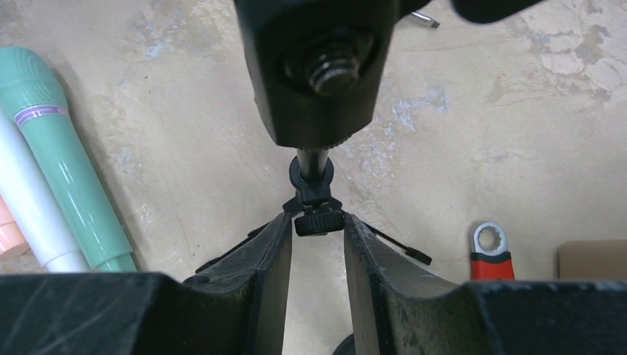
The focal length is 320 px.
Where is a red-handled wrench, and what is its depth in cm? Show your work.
Position in the image: (490, 262)
Edges: (472, 251), (507, 250)
Size in the image = sqrt((507 - 472)^2 + (251 - 250)^2) = 35 px
True size: about 3.1 cm
Distance = focal length * true size / size in the image = 320 * 3.1 / 35 = 28.3 cm
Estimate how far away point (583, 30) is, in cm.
32.8
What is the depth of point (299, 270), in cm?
28.3
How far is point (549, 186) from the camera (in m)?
0.30
